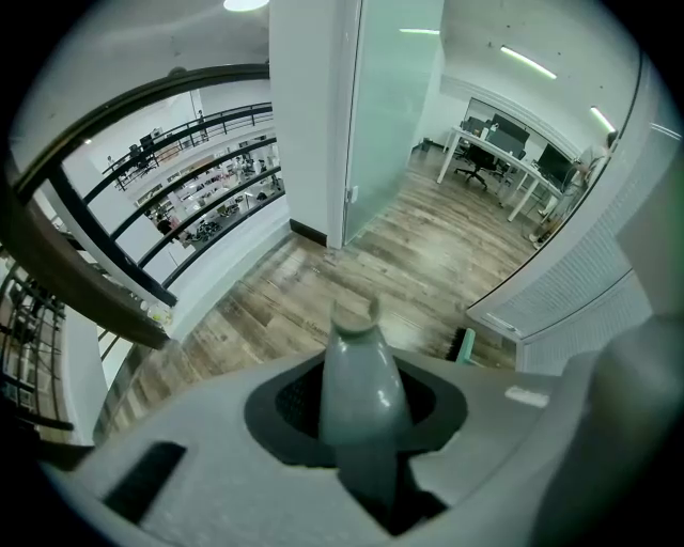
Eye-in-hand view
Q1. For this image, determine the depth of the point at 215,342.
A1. Roughly 66.1 centimetres

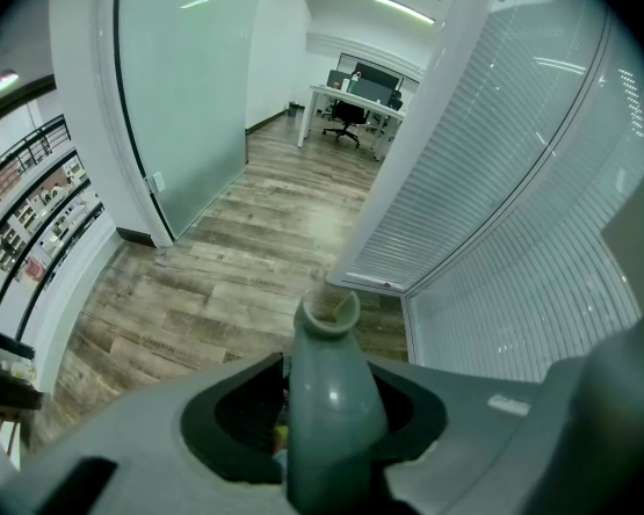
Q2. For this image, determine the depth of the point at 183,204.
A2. Roughly 82.3 centimetres

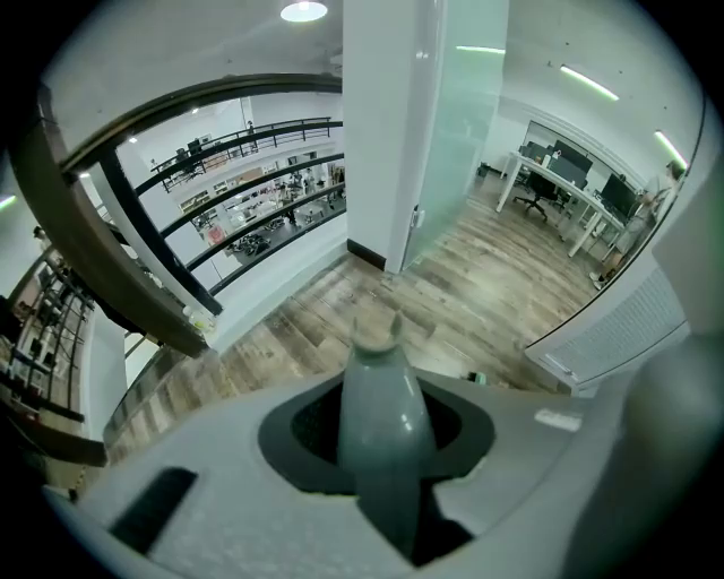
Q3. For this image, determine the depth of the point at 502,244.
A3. Roughly 138.8 centimetres

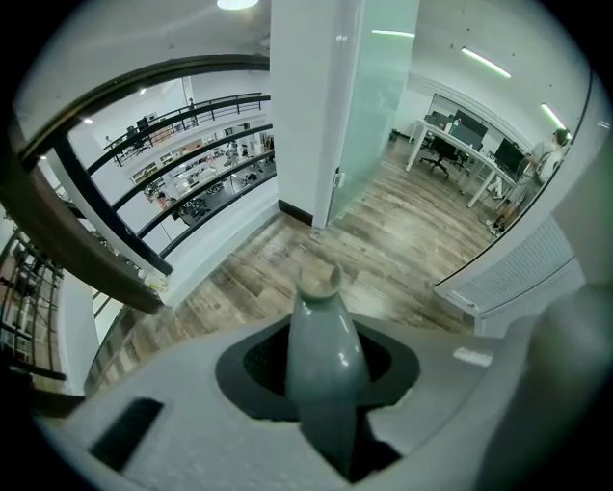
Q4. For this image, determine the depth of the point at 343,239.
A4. Roughly 102.1 centimetres

